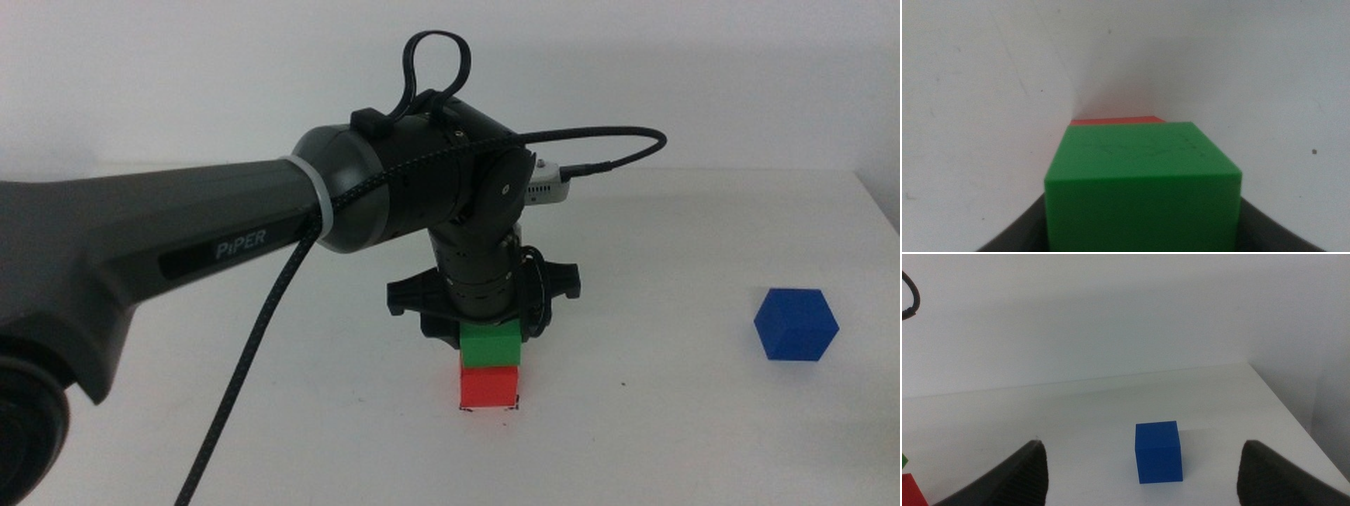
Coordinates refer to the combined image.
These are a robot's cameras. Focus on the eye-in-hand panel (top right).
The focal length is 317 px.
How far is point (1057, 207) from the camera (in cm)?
8.9
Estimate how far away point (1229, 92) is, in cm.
19.0
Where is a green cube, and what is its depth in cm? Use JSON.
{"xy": [1143, 185], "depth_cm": 9.2}
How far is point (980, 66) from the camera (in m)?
0.17
